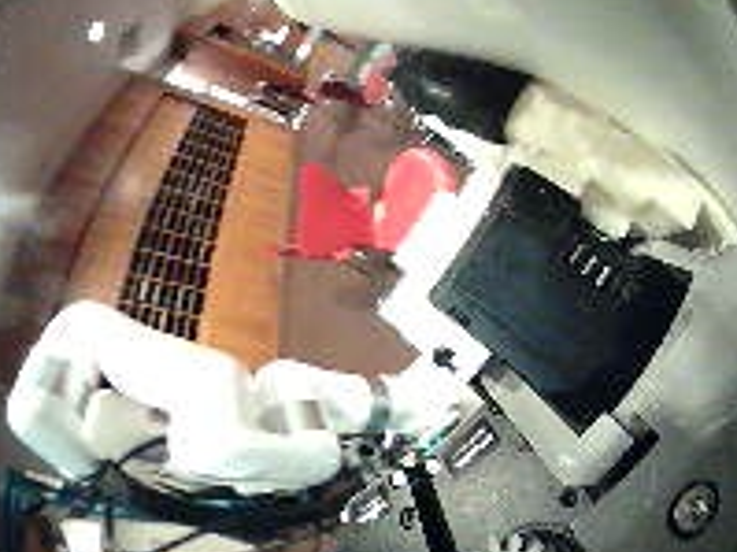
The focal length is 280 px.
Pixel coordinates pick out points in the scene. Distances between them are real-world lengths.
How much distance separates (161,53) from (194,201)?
3.27 m

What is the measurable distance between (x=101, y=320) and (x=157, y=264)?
312.9cm

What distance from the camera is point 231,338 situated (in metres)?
2.76

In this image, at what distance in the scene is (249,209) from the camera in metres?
3.43

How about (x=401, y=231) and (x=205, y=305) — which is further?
(x=205, y=305)

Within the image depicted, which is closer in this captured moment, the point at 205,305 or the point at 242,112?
the point at 205,305

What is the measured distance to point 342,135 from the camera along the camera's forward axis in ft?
9.61

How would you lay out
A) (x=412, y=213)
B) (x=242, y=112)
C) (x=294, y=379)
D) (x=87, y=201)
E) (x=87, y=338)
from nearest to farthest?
(x=87, y=338) < (x=294, y=379) < (x=412, y=213) < (x=87, y=201) < (x=242, y=112)

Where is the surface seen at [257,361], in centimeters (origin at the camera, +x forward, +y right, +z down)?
(283.8, -119.3, 93.8)

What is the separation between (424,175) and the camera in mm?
1093

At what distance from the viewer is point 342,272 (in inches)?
87.57

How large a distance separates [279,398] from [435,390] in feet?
0.97

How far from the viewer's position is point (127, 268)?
7.790ft

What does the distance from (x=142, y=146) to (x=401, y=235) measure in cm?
387.2

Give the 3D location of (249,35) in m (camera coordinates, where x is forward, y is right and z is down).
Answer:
(4.013, -2.124, -4.672)

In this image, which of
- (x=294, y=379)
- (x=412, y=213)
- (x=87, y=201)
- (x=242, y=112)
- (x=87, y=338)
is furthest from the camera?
(x=242, y=112)

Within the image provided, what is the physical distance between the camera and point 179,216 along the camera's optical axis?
9.514 feet

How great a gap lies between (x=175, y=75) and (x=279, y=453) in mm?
5730

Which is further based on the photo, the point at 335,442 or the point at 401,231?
the point at 401,231

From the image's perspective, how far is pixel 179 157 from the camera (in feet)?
10.20

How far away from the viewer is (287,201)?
148.75 inches

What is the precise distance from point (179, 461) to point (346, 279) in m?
1.95

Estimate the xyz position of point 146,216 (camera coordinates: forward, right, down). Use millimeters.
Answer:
(2648, -2586, -708)
